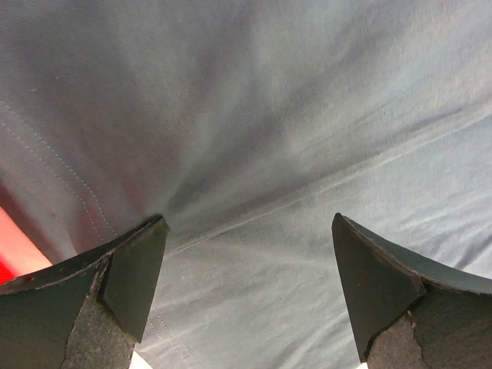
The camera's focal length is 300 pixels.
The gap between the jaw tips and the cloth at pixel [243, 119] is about 2.0 in.
